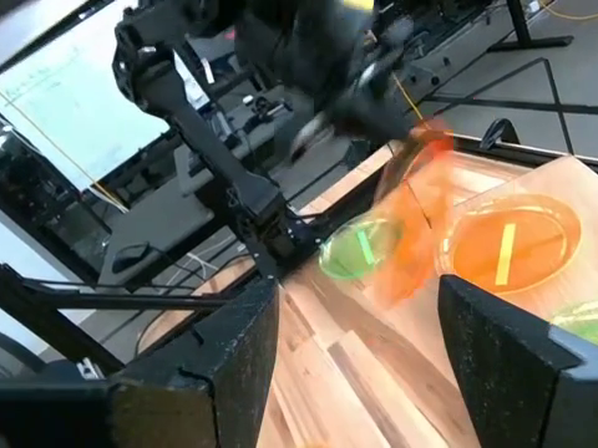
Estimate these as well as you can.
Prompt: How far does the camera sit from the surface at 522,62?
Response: 3082mm

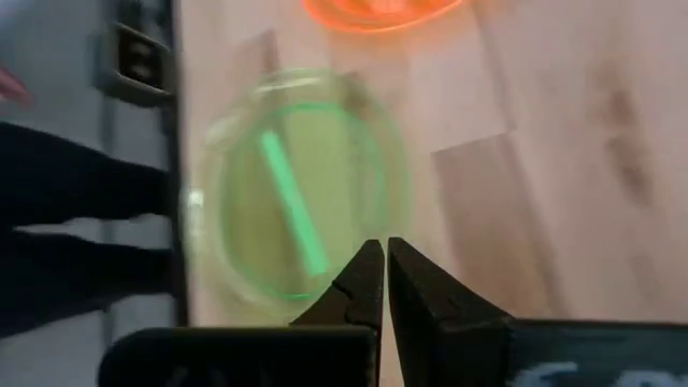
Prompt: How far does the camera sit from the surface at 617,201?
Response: 150mm

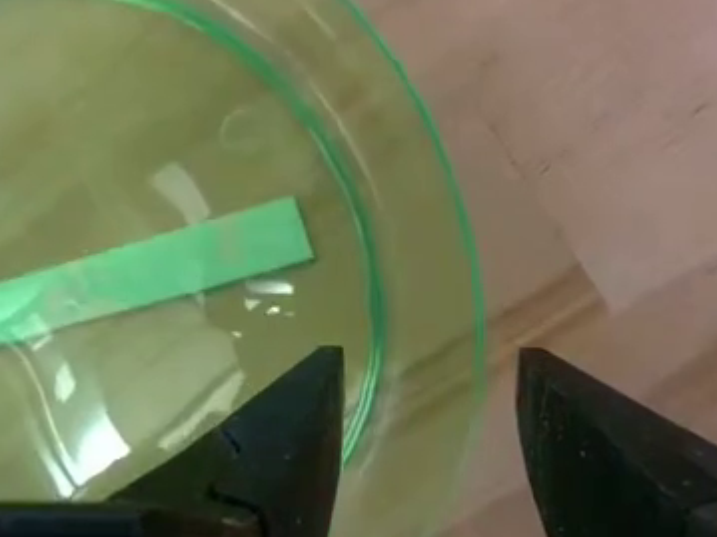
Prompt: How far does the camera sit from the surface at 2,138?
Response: 122mm

